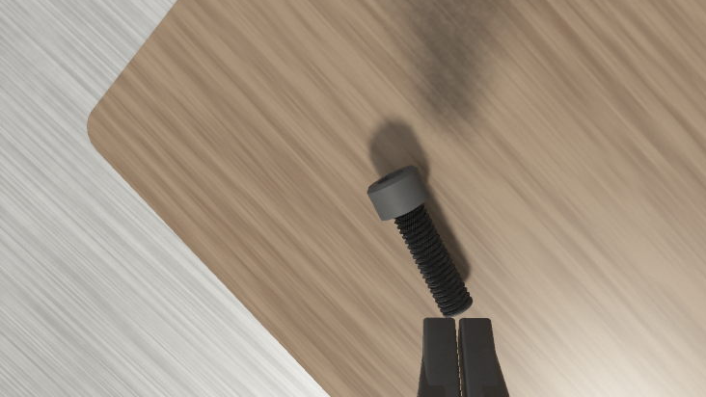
Quick one: fingertip distance to the bolt? Report lengths in centimeters. Digits only.
3.6

Quick one: fingertip distance to the surface at [34, 353]? Report lengths in centimeters. Digits only.
18.3

Quick one: fingertip distance to the surface at [316, 223]? Report lengths in centimeters. Digits only.
6.6

